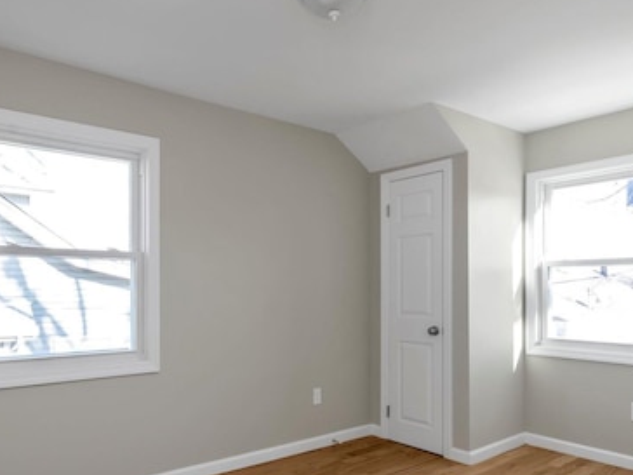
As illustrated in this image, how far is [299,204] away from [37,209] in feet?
6.26

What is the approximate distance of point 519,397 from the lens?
4.34 metres

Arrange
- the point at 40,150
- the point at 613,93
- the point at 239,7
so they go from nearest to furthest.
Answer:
the point at 239,7 → the point at 40,150 → the point at 613,93

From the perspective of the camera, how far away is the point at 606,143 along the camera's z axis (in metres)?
4.06

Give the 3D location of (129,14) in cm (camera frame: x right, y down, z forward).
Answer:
(-86, -102, 240)

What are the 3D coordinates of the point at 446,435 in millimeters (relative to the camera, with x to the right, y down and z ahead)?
(925, 1448, 3948)

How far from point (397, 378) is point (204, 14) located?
3.08 m

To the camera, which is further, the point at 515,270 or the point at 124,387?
the point at 515,270

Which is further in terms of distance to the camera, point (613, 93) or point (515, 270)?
point (515, 270)

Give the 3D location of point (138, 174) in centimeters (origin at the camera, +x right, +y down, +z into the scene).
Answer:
(-112, -39, 324)

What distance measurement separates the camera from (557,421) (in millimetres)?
4194

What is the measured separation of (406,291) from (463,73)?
1729 millimetres

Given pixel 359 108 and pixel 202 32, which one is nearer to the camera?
pixel 202 32

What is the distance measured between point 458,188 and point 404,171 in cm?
51

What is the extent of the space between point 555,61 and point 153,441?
125 inches

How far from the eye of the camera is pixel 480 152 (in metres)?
4.06

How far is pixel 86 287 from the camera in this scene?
2976mm

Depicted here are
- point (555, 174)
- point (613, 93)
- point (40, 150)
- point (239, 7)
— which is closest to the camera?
point (239, 7)

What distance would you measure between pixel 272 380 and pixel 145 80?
2200mm

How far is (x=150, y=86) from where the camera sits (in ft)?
10.6

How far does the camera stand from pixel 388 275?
4.42m

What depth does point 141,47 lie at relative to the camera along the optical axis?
8.96 feet

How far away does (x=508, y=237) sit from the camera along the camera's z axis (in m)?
4.29
